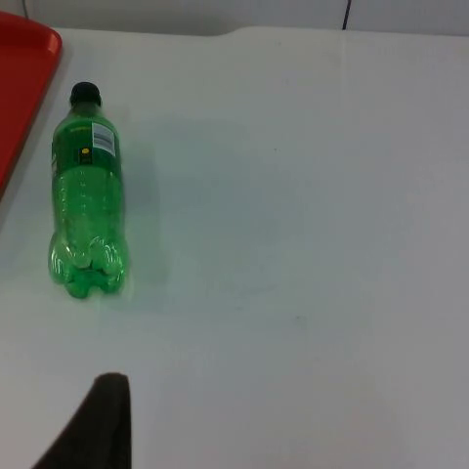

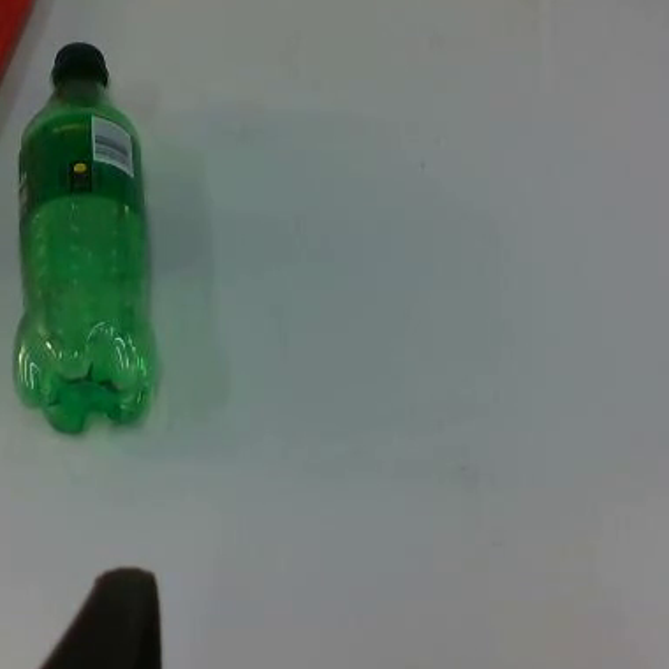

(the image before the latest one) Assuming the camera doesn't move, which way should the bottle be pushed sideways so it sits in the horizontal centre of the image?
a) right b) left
a)
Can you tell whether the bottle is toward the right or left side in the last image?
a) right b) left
b)
